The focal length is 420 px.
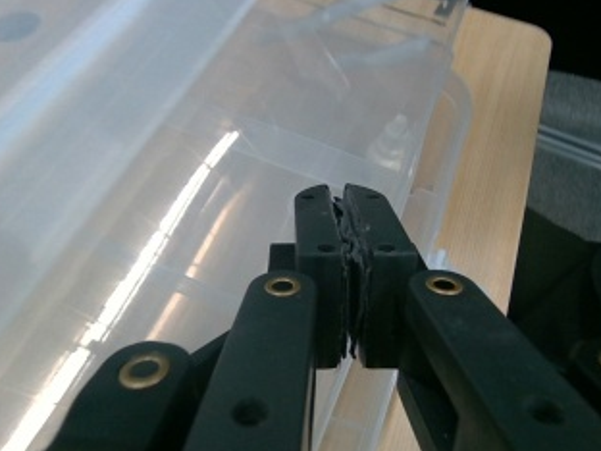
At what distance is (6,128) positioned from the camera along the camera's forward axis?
13.91 inches

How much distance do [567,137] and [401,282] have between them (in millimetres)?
1368

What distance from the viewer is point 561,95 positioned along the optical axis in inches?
51.78

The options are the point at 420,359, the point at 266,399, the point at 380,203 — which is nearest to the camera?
the point at 266,399

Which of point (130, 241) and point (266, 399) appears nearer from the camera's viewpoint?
point (266, 399)

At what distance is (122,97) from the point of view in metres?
0.378

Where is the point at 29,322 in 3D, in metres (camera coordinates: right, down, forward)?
(-0.179, 0.064, 0.275)

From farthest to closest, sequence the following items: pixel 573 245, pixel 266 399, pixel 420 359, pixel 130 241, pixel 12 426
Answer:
pixel 573 245 → pixel 130 241 → pixel 12 426 → pixel 420 359 → pixel 266 399

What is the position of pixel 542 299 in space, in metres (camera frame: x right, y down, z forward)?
(0.211, 0.065, 0.359)

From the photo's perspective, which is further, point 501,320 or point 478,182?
point 478,182

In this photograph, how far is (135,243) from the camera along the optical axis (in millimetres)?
308

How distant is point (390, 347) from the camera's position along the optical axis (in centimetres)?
8.7

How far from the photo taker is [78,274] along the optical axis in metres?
0.294

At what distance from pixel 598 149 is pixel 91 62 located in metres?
1.309

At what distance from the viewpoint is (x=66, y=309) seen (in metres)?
0.281

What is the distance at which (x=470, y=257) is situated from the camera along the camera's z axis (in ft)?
1.039

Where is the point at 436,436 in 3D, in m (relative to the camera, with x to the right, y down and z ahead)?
(0.022, 0.034, 0.067)

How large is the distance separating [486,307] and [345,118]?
1.080 feet

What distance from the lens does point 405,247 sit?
86mm

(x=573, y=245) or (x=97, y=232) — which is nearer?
(x=97, y=232)

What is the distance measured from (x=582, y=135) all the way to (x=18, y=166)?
141.5 cm

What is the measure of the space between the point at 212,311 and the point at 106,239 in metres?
0.098

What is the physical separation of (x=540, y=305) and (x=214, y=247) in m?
0.279
